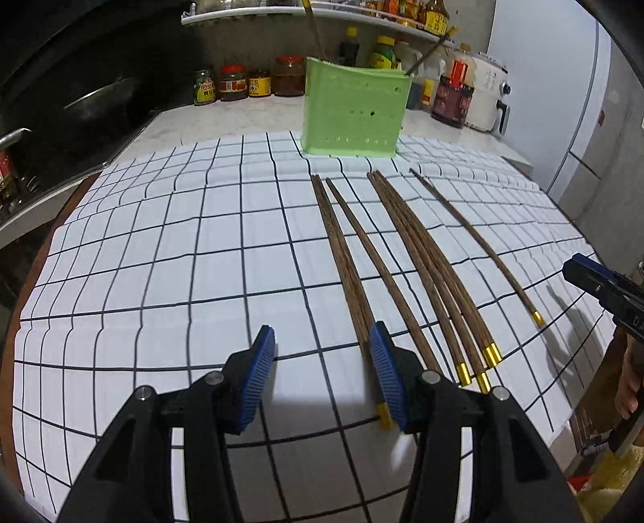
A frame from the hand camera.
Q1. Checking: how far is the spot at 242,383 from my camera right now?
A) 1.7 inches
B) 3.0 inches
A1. B

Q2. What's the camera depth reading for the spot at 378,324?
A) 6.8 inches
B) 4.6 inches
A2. B

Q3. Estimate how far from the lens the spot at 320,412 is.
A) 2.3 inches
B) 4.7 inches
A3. B

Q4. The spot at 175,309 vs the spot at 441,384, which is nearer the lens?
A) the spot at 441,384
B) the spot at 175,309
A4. A

